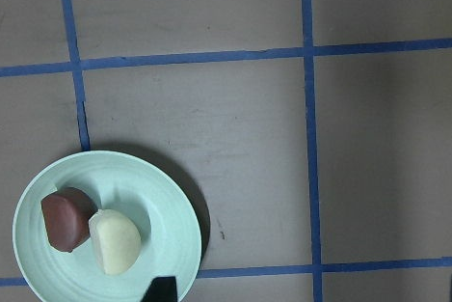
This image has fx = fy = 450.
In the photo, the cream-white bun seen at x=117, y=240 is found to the left of the gripper.
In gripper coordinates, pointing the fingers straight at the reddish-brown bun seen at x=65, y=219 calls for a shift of 22.6 centimeters to the left and 6.7 centimeters down.
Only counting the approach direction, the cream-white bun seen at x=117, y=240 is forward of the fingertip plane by 28.0 centimeters.
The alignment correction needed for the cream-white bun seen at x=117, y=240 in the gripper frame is 17.3 centimeters to the left and 8.8 centimeters down.
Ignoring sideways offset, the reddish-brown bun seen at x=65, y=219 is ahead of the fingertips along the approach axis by 28.5 centimeters.
